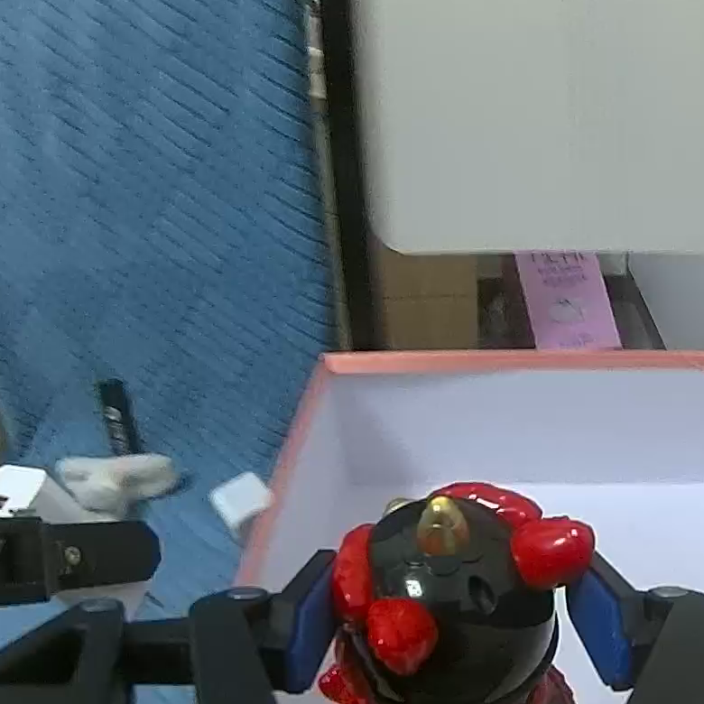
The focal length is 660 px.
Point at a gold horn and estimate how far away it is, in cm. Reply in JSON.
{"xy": [442, 531], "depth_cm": 12.0}
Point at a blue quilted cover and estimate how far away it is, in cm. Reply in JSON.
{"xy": [106, 13], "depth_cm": 34.0}
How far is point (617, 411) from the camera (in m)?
0.442
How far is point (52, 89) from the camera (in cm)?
36.9
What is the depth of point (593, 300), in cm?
114.3
